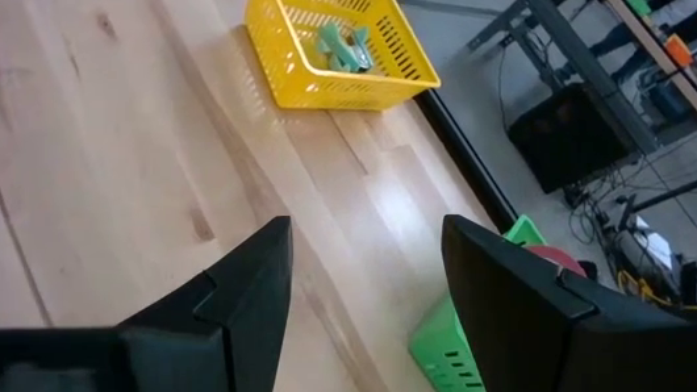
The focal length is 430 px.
Q1. does the gripper's pointing line pass within 0.01 metres of the yellow basket near column 338, row 50
A1. No.

Q2. find the forward offset of the yellow basket near column 338, row 50 from the fingertips along the approach axis
[meters] No need to be exact. Reply in plain English.
A2. About 0.29 metres, forward only.

